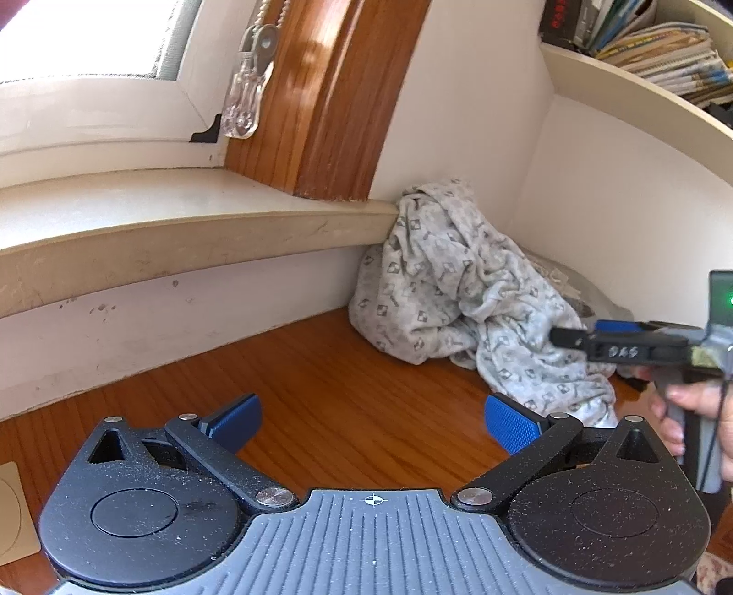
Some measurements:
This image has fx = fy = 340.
From the viewpoint of this photo, pixel (620, 202) is 57.4 centimetres away.
From the viewpoint of this photo, the wooden table at (320, 393) is 25.3 centimetres away.
From the viewpoint of this photo, pixel (616, 297) is 63.3 centimetres away.
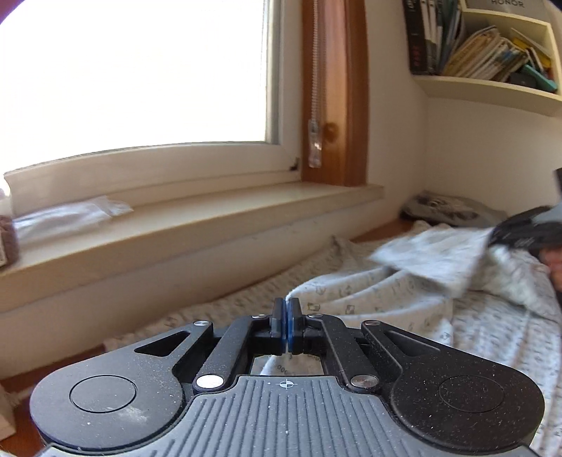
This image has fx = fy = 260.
From the viewpoint of this photo, pixel (404, 69) is 60.7 centimetres away.
From the viewpoint of this photo, the knitted blanket at (245, 302) is 28.0 centimetres away.
From the viewpoint of this photo, pixel (161, 275) is 25.5 centimetres away.
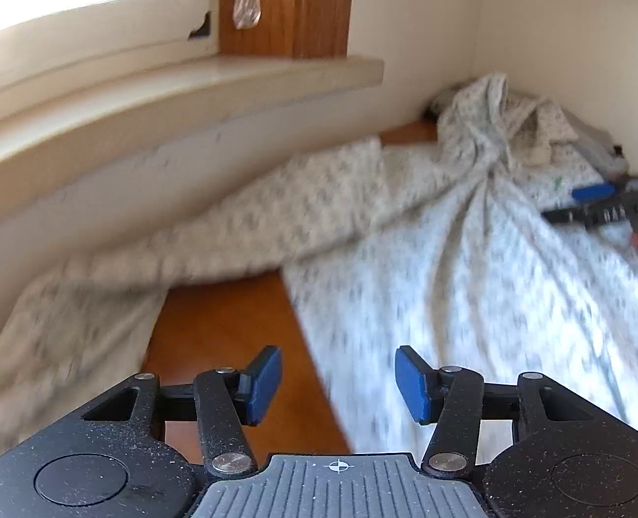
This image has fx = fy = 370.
From the viewpoint of this photo, pixel (95, 342) is 16.0 centimetres away.
From the viewpoint of this photo, pixel (118, 346) is 16.2 centimetres away.
From the viewpoint of this photo, pixel (246, 320) is 18.5 centimetres away.
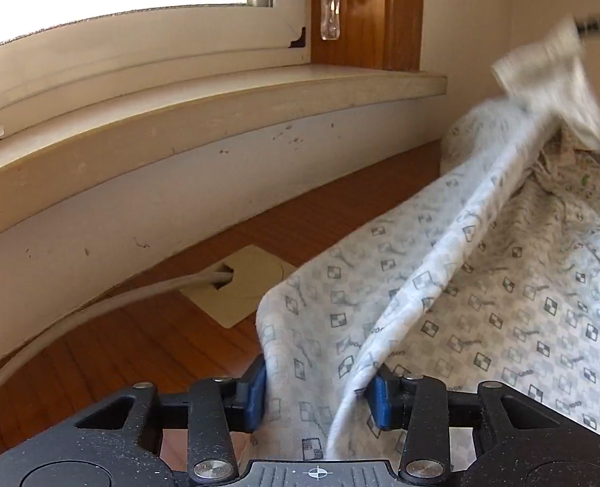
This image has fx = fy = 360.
From the viewpoint of this photo, the white garment at (551, 307) is 18.6 centimetres away.
From the viewpoint of this photo, pixel (246, 12) is 32.5 centimetres away.
From the viewpoint of this photo, pixel (187, 177) is 26.3 centimetres away.
